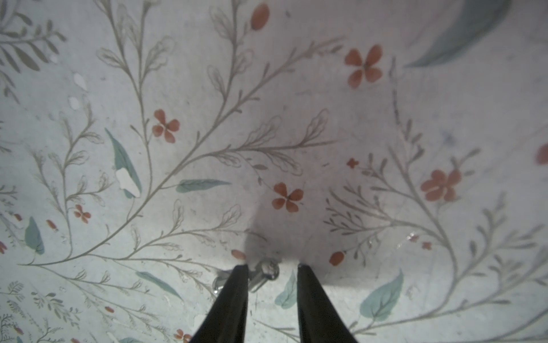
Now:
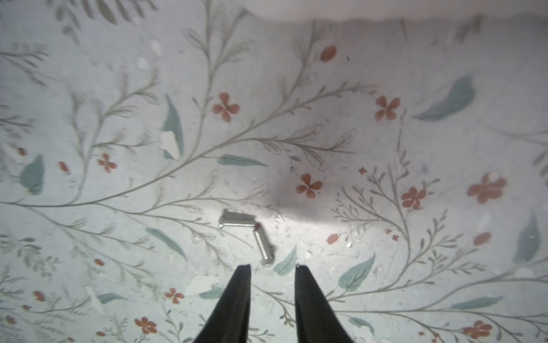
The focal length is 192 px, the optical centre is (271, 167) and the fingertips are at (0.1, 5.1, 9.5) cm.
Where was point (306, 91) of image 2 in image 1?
[247, 78]
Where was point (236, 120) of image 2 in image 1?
[181, 138]
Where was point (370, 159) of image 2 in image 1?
[359, 144]
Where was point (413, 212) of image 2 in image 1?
[447, 205]
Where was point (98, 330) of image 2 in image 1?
out of view
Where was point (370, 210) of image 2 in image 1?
[379, 213]
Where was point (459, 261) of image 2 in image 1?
[544, 266]
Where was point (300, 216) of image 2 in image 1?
[288, 236]
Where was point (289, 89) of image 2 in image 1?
[227, 82]
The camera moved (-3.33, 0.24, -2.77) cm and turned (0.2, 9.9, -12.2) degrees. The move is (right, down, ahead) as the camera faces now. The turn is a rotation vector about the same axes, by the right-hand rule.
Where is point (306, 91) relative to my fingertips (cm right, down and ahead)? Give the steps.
In image 1: (247, 78)
Lens distortion: small
With the camera's turn undone = (247, 78) rotated by (-0.2, -9.9, 12.2) degrees = (233, 70)
Disparity in x = 233 − 306 = -73 px
Pixels from centre = 233 − 271 = -38 px
Depth = (focal length × move right − pixels from centre × move ahead) ÷ disparity = (192 × (-3.33) − (-38) × (-2.77)) ÷ (-73) = (-639.36 − 105.26) ÷ (-73) = -744.62 ÷ (-73) = 10.2 cm
Right of the camera ≈ 1.8 cm
Down from the camera ≈ -3.8 cm
From the fingertips = (right, down, depth) − fingertips = (1.8, -3.8, 10.2) − (0.1, 5.1, 9.5) = (1.7, -8.9, 0.7) cm
Between the fingers? no
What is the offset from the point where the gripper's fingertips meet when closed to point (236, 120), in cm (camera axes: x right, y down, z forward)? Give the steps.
In image 1: (181, 138)
Lens distortion: small
With the camera's turn undone = (181, 138) rotated by (-0.2, -9.9, 12.2) degrees = (146, 112)
Disparity in x = 146 − 236 = -90 px
Pixels from centre = 146 − 271 = -125 px
Depth = (focal length × move right − pixels from centre × move ahead) ÷ disparity = (192 × (-3.33) − (-125) × (-2.77)) ÷ (-90) = (-639.36 − 346.25) ÷ (-90) = -985.61 ÷ (-90) = 11.0 cm
Right of the camera ≈ -2.0 cm
Down from the camera ≈ -2.5 cm
From the fingertips = (right, down, depth) − fingertips = (-2.0, -2.5, 11.0) − (0.1, 5.1, 9.5) = (-2.1, -7.6, 1.5) cm
Between the fingers? no
